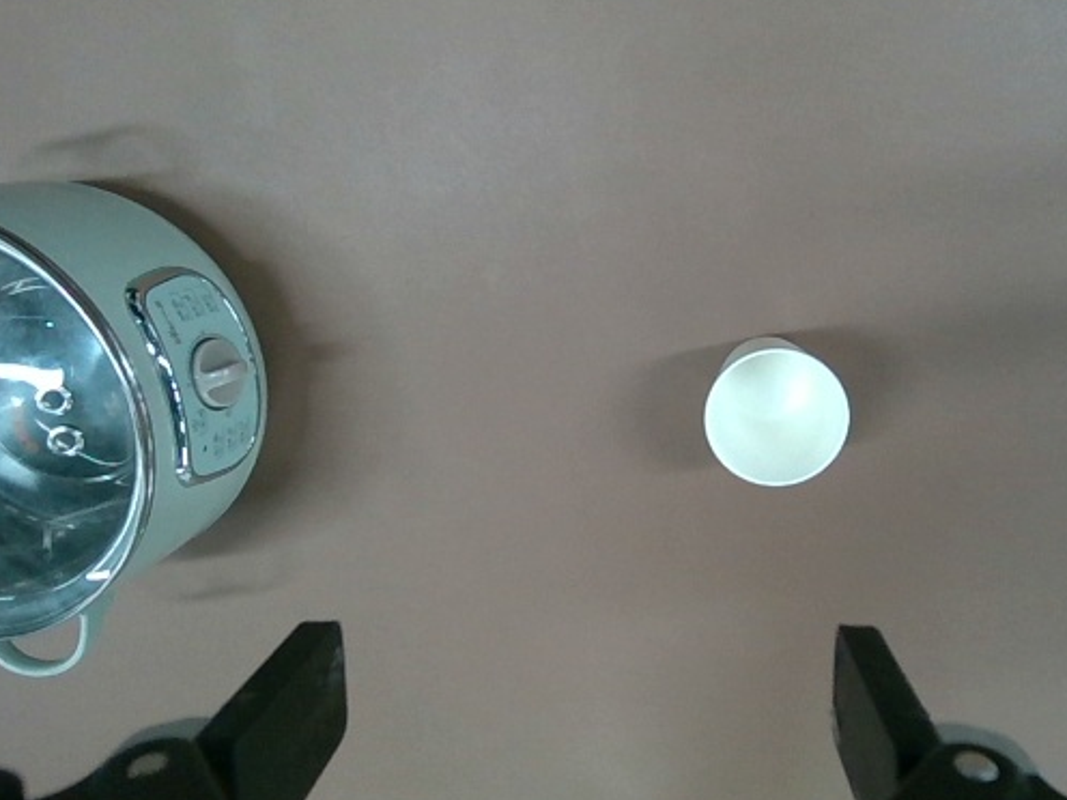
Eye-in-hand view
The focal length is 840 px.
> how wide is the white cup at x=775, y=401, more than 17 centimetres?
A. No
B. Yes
A
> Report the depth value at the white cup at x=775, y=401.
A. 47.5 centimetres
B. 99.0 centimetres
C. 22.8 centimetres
A
